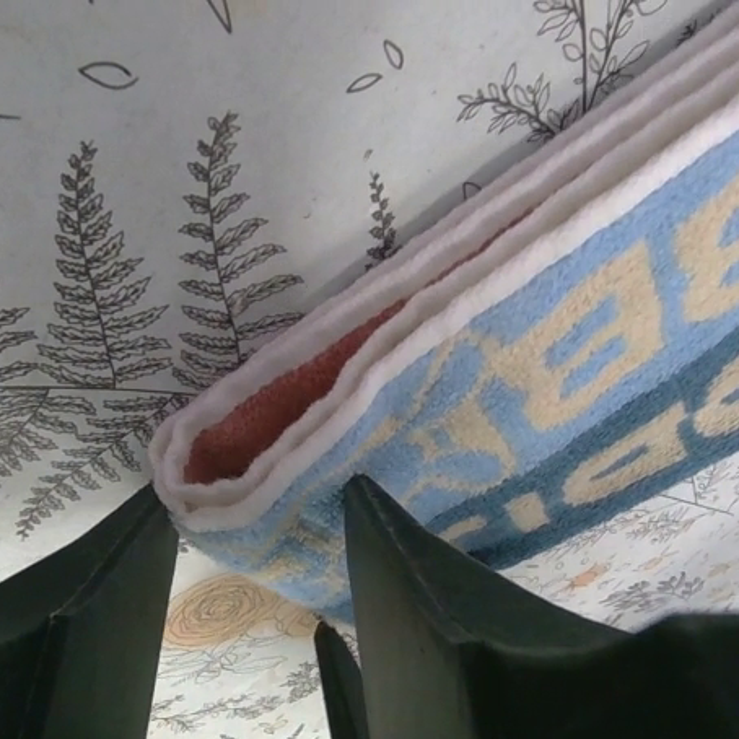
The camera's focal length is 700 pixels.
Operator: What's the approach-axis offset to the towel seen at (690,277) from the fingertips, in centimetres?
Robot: 2.2
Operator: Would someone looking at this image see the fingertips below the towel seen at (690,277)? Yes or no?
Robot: Yes
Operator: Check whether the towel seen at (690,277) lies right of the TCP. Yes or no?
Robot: Yes
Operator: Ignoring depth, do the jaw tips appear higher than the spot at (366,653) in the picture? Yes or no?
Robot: Yes
